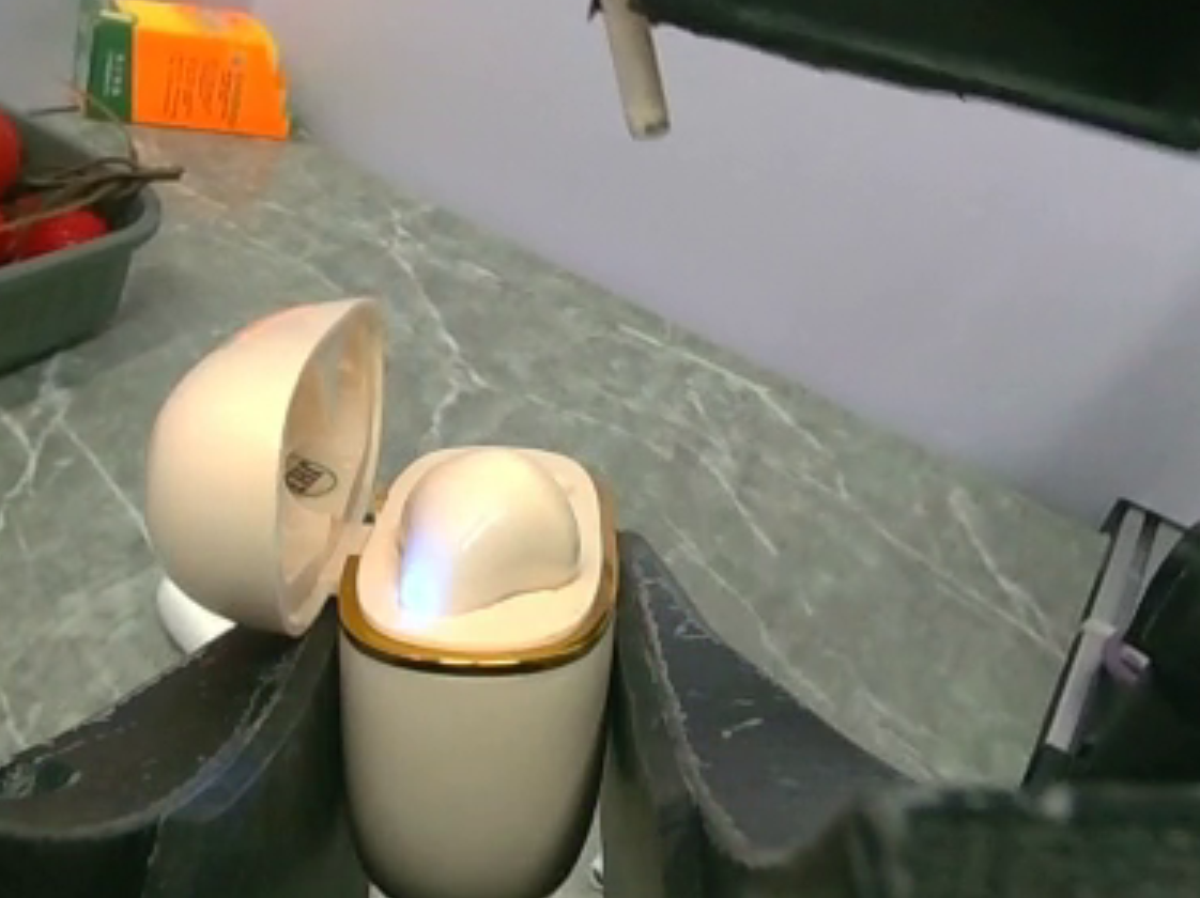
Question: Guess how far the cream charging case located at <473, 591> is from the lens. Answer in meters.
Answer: 0.10 meters

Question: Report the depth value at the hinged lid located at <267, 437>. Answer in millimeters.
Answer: 97 millimeters

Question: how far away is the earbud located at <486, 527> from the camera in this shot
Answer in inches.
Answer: 4 inches

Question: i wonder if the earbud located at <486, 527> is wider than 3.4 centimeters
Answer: no

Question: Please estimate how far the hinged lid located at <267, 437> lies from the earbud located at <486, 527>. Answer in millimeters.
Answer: 18 millimeters

